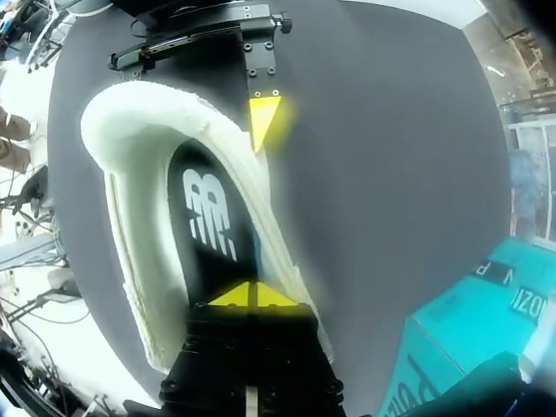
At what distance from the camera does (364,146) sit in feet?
0.543

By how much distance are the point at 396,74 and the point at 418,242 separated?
17.4cm

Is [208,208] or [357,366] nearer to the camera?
[208,208]

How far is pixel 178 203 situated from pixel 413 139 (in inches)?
8.35

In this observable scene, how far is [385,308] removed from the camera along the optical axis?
0.189m

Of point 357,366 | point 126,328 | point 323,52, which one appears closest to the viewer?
point 323,52

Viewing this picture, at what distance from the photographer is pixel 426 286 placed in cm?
19.1

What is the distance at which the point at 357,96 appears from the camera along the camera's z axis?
6.28 inches

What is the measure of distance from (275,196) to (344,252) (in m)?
0.079

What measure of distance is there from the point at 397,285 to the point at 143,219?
0.762 ft

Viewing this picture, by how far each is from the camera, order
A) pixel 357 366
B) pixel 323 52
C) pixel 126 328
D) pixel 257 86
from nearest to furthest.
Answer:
pixel 257 86 → pixel 323 52 → pixel 126 328 → pixel 357 366

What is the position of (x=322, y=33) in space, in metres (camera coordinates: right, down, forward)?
(0.049, -0.169, 0.149)

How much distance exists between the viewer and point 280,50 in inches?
5.89

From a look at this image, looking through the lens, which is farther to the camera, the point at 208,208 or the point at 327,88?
the point at 327,88

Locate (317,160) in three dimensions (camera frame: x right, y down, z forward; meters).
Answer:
(0.032, -0.038, 0.164)

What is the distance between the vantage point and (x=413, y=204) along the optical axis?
0.176 meters

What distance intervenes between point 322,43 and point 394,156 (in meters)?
0.125

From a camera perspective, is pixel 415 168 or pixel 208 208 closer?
pixel 208 208

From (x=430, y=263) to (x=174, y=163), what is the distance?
0.264 metres

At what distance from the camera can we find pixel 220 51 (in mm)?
144

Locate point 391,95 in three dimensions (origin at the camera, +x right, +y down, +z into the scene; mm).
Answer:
(114, -108, 162)

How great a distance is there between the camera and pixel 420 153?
171mm

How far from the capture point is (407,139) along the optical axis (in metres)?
0.168
